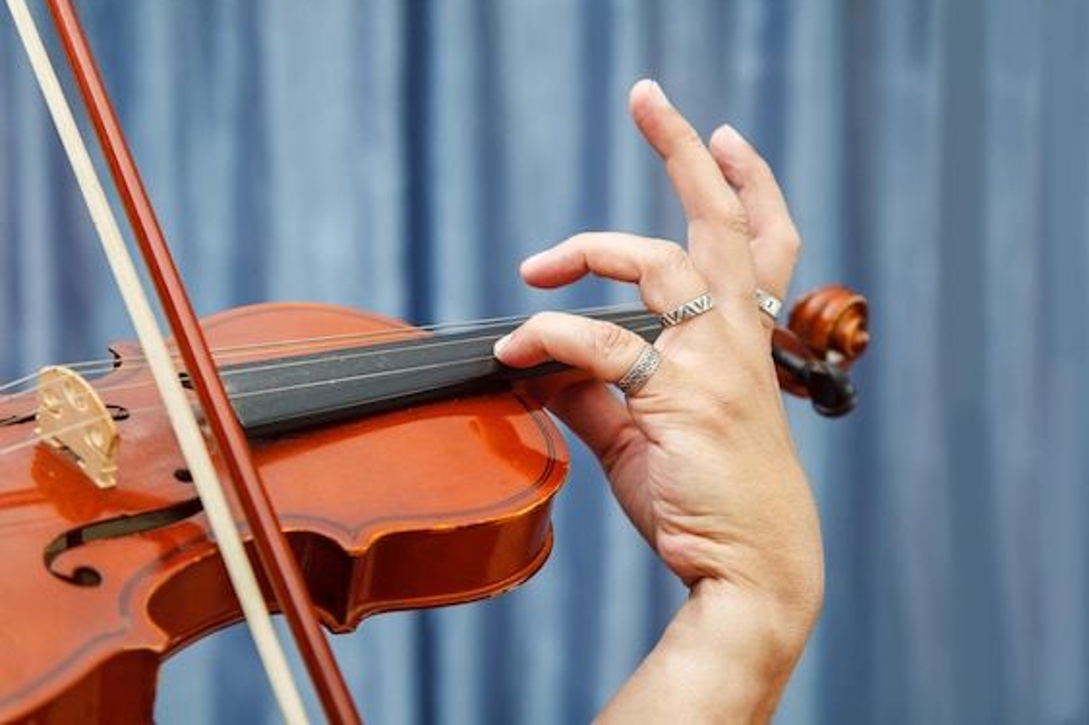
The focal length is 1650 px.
Measure how far the violin f-hole at (x=111, y=534) and the violin bridge at (x=78, y=424) are from each other. Reply in plain English.
The violin f-hole at (x=111, y=534) and the violin bridge at (x=78, y=424) are 3.8 centimetres apart.

How much length does the violin bridge at (x=78, y=424) have? Reply in plain English.
The estimated length of the violin bridge at (x=78, y=424) is 4.0 centimetres.

